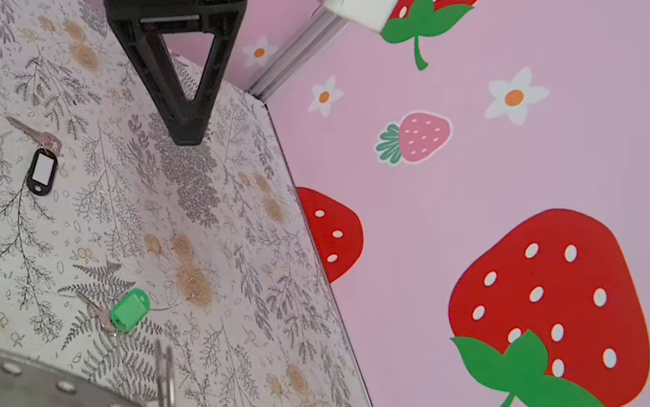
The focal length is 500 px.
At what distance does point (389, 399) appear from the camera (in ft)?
2.105

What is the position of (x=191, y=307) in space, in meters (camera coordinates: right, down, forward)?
(-0.125, 0.092, 0.455)

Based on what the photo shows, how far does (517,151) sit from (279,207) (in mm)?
277

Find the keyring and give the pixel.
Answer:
(8, 379)

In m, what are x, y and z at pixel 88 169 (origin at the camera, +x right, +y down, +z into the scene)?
(-0.223, -0.031, 0.433)

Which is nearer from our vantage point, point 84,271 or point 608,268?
point 84,271

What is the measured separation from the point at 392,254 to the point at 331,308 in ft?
0.332

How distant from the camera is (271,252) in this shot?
24.24 inches

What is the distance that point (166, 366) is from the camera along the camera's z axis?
38.2 centimetres

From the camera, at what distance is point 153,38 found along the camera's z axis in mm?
245

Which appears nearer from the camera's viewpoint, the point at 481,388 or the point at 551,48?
the point at 481,388

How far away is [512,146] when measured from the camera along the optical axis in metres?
0.645

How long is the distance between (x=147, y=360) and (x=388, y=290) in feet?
1.195

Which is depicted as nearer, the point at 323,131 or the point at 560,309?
the point at 560,309

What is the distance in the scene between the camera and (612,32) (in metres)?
0.618

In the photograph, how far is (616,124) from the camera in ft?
1.953

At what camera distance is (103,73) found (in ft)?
1.737

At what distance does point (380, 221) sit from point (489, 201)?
5.14 inches
